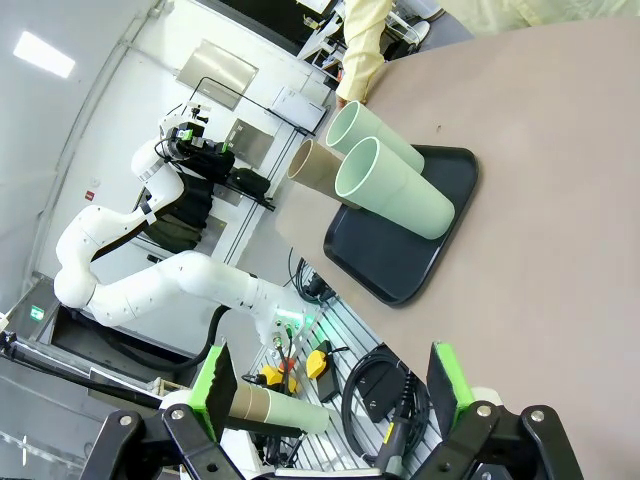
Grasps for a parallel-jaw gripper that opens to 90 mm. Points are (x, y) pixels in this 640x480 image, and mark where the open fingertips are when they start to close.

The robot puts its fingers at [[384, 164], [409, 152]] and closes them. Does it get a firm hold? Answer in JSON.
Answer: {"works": true}

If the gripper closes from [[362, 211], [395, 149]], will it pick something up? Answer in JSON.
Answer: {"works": true}

